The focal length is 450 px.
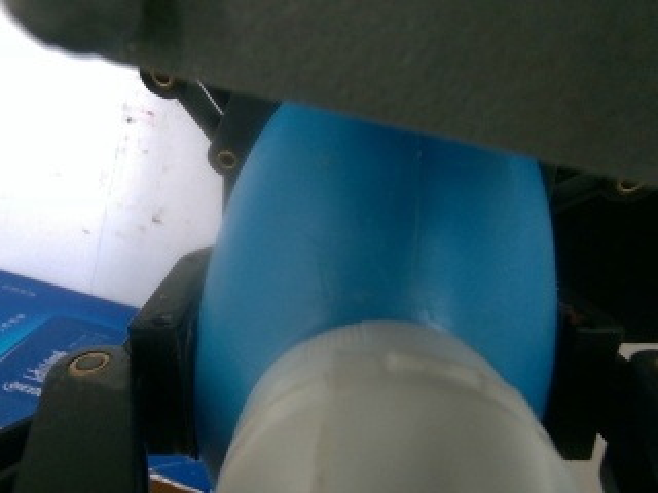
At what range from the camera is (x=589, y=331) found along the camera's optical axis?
0.076 m

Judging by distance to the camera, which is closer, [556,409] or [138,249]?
[556,409]

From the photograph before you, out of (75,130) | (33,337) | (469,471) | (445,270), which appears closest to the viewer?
(469,471)

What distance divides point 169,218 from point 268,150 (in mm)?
286

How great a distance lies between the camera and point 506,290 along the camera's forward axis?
7.2 cm

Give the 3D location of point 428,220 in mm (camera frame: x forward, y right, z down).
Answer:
(70, 15, -4)

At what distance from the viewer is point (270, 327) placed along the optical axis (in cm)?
6.9

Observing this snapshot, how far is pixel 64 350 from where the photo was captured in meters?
0.271

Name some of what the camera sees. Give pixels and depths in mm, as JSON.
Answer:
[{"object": "white cap", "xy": [393, 409], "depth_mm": 50}]

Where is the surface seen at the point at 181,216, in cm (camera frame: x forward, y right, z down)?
(34.0, -11.4, -2.3)

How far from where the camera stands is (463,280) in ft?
0.230

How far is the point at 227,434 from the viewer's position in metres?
0.072

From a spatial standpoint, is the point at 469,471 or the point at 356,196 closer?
the point at 469,471

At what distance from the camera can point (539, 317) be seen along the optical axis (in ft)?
0.248

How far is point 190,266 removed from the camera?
0.099 metres

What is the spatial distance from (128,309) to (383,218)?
0.331 m

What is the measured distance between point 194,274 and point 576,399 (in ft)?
0.248
